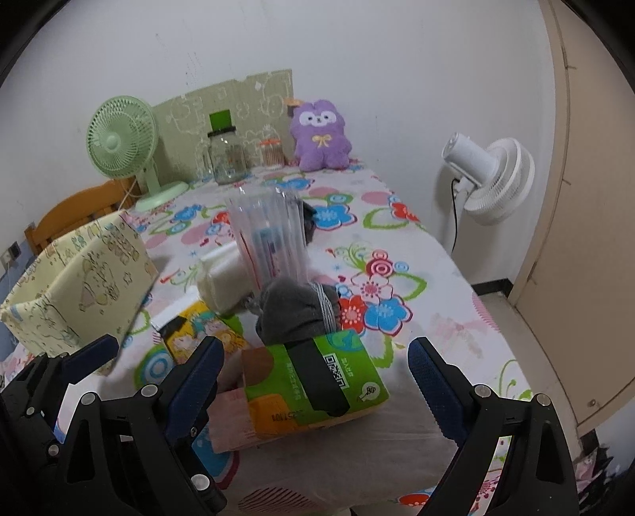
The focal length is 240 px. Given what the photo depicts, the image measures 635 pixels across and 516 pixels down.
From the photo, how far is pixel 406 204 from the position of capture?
770mm

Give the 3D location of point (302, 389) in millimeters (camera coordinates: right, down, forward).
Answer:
(-7, 60, 115)

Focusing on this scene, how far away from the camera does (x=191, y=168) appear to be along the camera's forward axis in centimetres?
64.3

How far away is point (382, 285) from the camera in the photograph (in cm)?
21.9

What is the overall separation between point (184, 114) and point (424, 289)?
0.758 meters

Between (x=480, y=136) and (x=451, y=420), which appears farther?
(x=480, y=136)

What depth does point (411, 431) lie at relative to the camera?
0.378 ft

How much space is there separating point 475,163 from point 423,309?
56.1 centimetres

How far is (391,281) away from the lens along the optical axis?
0.729 feet

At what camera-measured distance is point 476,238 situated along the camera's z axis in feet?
2.913

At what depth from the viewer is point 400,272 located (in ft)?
0.757

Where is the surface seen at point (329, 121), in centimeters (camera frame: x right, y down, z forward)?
(3.4, -36.7, 51.6)

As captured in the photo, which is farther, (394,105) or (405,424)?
(394,105)

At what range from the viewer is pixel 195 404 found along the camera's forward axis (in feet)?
0.250

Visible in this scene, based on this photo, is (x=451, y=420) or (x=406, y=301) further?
(x=406, y=301)

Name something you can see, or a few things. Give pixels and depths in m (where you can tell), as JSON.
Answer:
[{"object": "clear plastic bag", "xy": [270, 238]}, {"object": "green tissue pack", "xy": [318, 381], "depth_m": 0.118}]

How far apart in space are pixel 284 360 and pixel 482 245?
1.113 metres

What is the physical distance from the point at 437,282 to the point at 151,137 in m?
0.619
